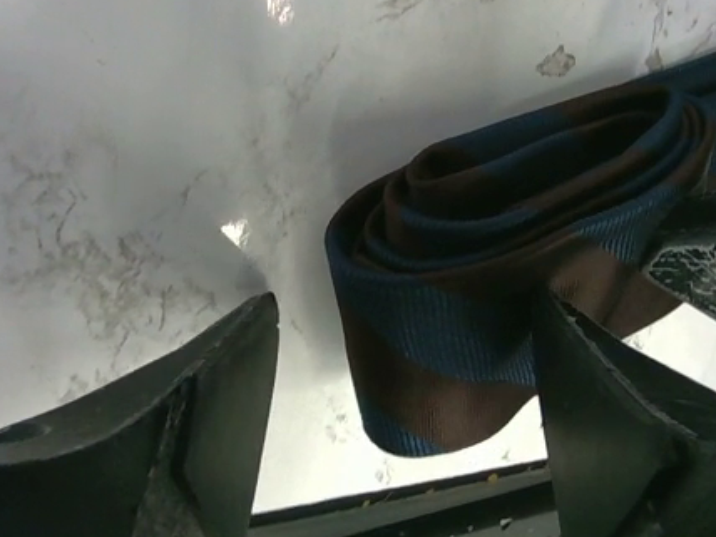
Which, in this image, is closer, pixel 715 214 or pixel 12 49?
pixel 12 49

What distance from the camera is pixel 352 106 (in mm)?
139

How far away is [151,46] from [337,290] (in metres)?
0.059

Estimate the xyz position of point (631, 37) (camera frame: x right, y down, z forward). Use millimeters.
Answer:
(70, -59, 158)

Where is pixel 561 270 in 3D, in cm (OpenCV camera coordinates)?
(4.3, 0.0, 13.6)

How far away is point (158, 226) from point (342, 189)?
4.0cm

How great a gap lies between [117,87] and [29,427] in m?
0.063

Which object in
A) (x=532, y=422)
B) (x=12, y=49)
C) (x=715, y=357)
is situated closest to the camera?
(x=12, y=49)

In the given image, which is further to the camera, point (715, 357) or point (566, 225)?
point (715, 357)

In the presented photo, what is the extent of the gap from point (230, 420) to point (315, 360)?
0.208ft

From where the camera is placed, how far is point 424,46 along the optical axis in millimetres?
138

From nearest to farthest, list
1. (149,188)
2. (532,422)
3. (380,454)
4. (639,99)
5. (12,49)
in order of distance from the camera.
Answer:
(12,49)
(149,188)
(639,99)
(380,454)
(532,422)

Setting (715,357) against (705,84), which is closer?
(705,84)

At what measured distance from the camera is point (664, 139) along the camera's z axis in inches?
5.53

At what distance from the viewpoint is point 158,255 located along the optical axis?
0.456 feet

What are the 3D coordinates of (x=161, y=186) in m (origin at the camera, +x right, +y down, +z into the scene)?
(-0.038, -0.016, 0.132)

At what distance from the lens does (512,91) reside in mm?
153

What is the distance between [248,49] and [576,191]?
0.237 ft

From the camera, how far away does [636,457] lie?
0.252ft

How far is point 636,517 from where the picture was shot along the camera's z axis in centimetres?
7.8

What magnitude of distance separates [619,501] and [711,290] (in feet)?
0.256

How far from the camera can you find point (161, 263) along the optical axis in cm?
14.0

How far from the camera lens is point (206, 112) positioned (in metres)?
0.127
